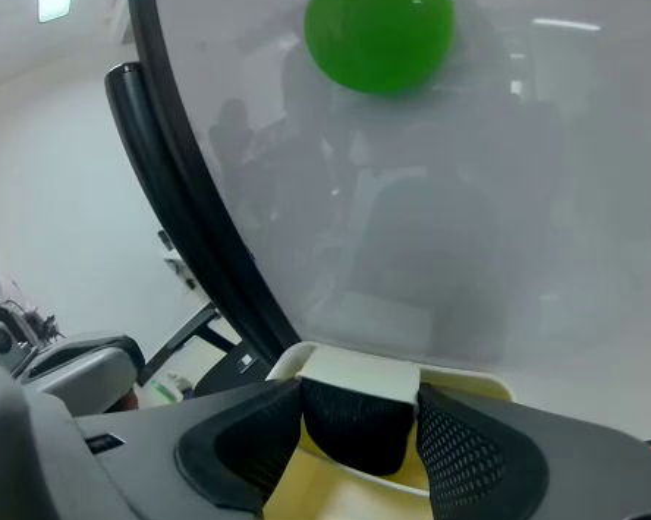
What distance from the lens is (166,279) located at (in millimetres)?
1937

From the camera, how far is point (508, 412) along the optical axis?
0.056 m

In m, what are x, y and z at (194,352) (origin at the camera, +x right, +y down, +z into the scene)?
(-1.232, 0.825, 1.850)

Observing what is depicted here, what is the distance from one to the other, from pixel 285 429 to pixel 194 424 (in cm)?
3.9

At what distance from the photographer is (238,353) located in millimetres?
880

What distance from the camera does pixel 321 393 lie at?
0.094 metres

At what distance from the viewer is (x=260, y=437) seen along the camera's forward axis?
0.243 ft

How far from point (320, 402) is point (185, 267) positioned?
2364 millimetres

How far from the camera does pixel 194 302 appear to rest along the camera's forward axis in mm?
2140

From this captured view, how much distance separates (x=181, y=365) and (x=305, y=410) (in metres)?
2.284

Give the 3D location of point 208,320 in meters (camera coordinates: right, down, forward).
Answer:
(-0.500, 0.247, 0.891)

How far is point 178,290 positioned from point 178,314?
23.6cm

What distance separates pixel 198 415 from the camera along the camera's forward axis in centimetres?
7.0

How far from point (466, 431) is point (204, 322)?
3.306ft

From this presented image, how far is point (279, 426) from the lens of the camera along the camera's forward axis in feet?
0.268

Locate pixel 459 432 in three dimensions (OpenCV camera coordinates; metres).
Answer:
(0.047, 0.064, 0.059)

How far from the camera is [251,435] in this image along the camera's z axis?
0.072m
